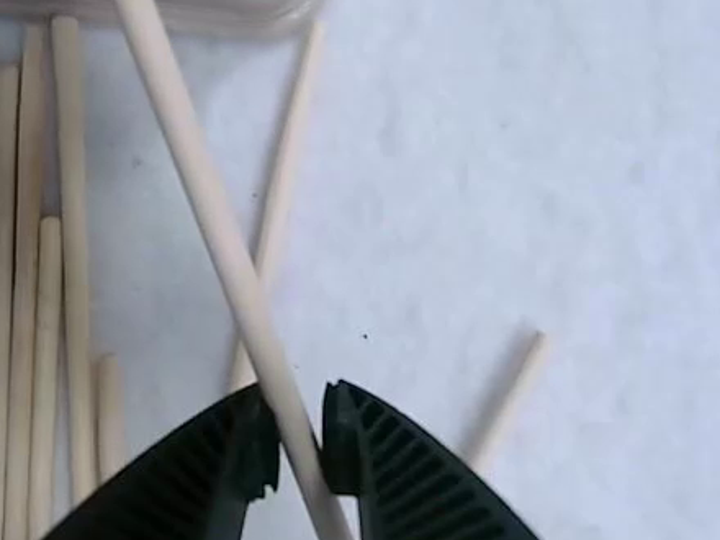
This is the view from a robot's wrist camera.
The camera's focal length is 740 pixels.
Tell me how far into the scene the spot at pixel column 568, row 382 sits, measured from the camera. Answer in mm. A rough figure will do. Just the number.
168
Tell me how far into the scene the spot at pixel column 13, row 23 sits, measured from the camera. Answer in mm. A rough figure will do. Just the number.
168
Tell me how far into the scene the spot at pixel column 534, row 480 sits, measured from the camera. Answer in mm. A rough figure will do. Just the number.
168
Tell me how far into the scene the spot at pixel column 56, row 225 sits, measured from the camera. Answer in mm. A rough figure will do. Just the number.
167
Tell me how far into the scene the spot at pixel column 71, row 59 sits, measured from the camera. Answer in mm. A rough figure will do. Just the number.
167
